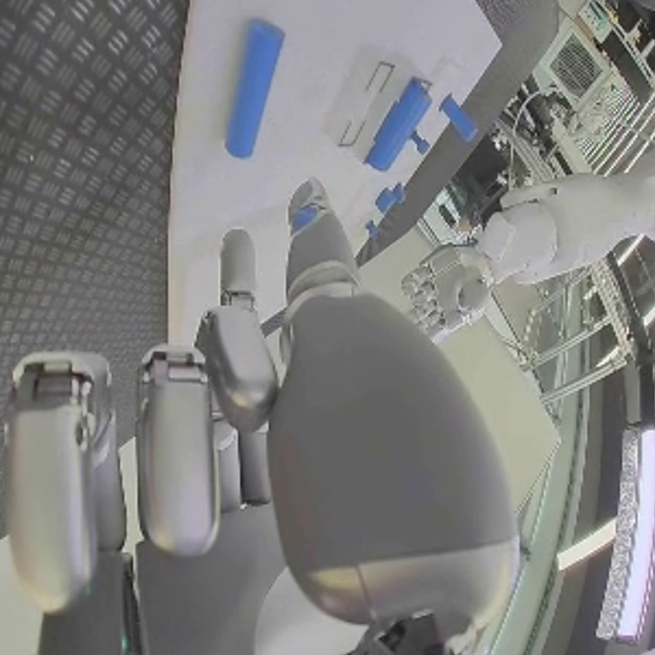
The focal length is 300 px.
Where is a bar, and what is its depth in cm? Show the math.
Position in the image: (254, 88)
Endpoints: (240, 158), (267, 23)
Size in the image = √((267 - 240)² + (158 - 23)²) = 138 px
Physical size ≈ 5.0 cm
Depth = focal length · physical size / size in the image = 300 · 5.0 / 138 = 10.9 cm
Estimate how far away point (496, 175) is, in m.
1.318
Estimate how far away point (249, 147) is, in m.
0.127
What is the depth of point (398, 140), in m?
0.196
